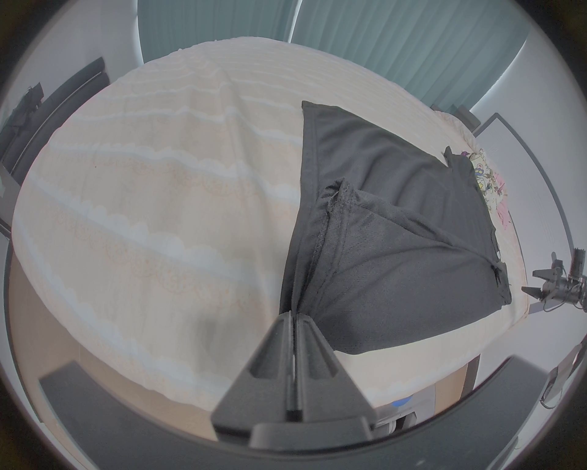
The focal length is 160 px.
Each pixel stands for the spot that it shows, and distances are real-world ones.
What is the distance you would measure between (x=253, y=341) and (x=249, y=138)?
0.573 feet

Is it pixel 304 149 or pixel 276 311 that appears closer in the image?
pixel 276 311

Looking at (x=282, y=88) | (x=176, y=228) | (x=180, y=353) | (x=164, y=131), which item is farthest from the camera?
(x=282, y=88)

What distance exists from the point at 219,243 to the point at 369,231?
0.122 meters

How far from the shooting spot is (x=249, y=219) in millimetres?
113

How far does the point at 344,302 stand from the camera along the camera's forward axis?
0.110 meters

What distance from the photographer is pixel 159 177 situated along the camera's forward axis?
0.108 metres

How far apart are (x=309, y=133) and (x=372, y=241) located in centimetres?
14.0

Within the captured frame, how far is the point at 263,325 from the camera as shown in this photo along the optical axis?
9.0 cm

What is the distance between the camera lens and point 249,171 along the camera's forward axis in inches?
4.95

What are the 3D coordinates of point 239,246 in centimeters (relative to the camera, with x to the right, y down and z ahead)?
(-3.6, 0.8, 10.5)

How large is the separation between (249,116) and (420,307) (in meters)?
0.285

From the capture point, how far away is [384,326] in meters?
0.113

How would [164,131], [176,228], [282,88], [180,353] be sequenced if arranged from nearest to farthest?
[180,353] → [176,228] → [164,131] → [282,88]

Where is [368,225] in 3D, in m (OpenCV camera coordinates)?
(0.068, -0.009, 0.133)

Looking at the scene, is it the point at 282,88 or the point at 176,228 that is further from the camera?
the point at 282,88

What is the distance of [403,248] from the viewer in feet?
0.456

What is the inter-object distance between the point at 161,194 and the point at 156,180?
0.017m

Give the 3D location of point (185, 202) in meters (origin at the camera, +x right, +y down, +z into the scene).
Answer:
(-0.082, -0.025, 0.107)

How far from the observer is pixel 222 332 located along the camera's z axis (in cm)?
8.3

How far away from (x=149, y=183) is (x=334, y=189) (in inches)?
6.40

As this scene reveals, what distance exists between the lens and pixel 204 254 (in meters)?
0.097

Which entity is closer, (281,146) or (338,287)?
(338,287)
